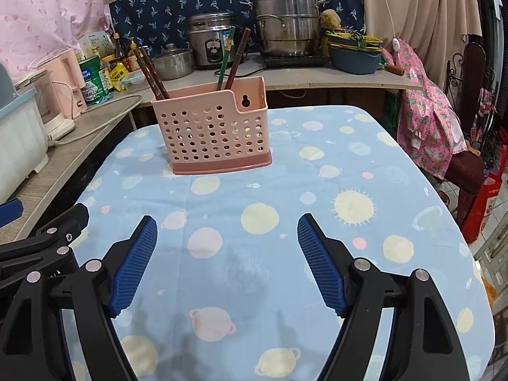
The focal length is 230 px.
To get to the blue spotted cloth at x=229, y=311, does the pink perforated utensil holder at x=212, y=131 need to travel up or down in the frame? down
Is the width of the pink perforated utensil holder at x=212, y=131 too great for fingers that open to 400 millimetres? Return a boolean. false
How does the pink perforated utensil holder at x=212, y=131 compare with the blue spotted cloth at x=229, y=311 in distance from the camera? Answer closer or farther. farther
